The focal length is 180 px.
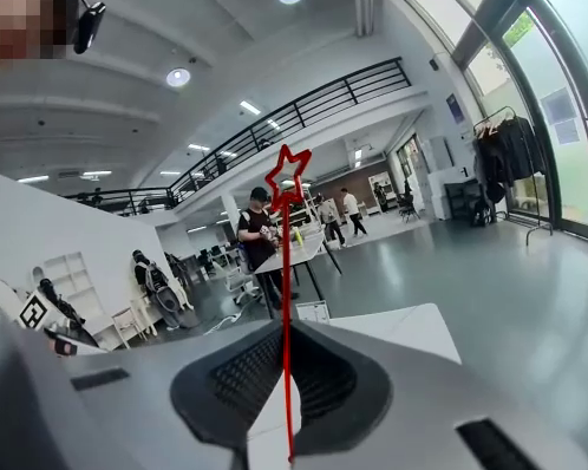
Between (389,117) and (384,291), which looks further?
(389,117)

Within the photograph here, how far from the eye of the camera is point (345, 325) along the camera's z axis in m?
0.540

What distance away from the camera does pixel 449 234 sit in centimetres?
247.3

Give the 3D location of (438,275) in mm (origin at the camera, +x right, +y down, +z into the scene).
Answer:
(1630, 456, 1671)

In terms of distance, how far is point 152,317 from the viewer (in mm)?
2769

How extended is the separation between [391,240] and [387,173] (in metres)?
3.072

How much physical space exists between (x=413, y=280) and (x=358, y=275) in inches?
32.97

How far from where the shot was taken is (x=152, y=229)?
3.536m

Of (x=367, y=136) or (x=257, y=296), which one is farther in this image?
(x=367, y=136)

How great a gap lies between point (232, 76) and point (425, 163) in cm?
545.4

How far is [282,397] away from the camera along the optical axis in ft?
1.124

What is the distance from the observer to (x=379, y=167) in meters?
5.399

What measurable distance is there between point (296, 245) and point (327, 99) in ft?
11.701

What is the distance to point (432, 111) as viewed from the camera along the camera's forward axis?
8.755 feet

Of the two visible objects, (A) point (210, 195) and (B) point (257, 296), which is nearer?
(B) point (257, 296)

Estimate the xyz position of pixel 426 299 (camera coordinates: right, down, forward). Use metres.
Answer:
(1.276, 0.616, 1.434)

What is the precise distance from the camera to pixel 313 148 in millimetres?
3660

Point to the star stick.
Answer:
[287,173]
